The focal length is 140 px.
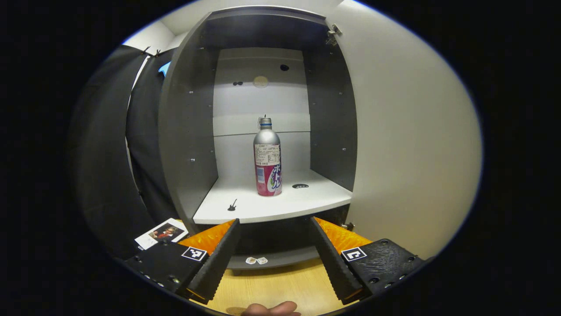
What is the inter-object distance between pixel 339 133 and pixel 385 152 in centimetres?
15.4

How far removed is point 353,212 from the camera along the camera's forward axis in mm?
268

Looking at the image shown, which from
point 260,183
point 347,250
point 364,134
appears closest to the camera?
point 347,250

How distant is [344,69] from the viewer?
0.772 feet

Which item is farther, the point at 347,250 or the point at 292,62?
the point at 292,62

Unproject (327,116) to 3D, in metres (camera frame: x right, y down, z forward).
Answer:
(0.138, -0.139, 0.366)

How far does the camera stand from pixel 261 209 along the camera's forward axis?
24.1cm

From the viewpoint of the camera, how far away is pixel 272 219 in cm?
22.2

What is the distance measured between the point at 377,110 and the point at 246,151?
392 millimetres

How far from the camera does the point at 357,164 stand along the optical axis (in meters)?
0.261

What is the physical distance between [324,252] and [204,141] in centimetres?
36.7

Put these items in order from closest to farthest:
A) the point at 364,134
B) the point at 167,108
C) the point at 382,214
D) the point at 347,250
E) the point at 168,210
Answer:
the point at 347,250
the point at 167,108
the point at 382,214
the point at 364,134
the point at 168,210

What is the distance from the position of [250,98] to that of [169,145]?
13.62 inches

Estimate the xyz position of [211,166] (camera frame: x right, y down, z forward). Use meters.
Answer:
(-0.198, 0.022, 0.377)

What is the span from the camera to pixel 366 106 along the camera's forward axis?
21.2 centimetres

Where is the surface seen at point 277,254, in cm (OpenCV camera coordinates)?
(-0.3, 29.6, 30.1)

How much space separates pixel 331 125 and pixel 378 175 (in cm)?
20.5

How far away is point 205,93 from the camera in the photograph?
0.316 meters

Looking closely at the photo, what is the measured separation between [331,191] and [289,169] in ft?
0.713

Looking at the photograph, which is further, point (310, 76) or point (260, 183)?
point (310, 76)

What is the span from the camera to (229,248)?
0.097 metres

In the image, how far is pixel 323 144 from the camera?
409mm

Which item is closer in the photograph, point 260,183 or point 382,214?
point 382,214
